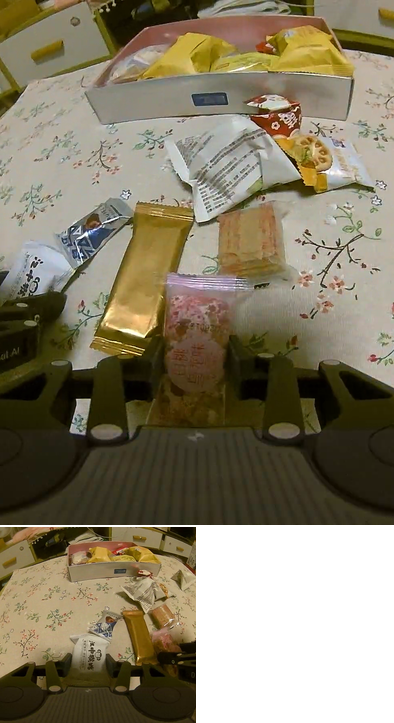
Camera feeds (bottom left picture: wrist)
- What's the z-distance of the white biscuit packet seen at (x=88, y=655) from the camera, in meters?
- 0.135 meters
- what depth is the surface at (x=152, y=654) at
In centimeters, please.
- 15.1 centimeters
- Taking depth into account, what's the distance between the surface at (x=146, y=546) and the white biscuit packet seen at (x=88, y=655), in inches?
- 38.2 inches
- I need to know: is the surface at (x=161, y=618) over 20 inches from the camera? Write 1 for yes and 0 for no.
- 0
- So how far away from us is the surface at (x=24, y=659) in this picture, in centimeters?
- 15.4 centimeters
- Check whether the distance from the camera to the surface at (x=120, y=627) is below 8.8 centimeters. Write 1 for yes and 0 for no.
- 0
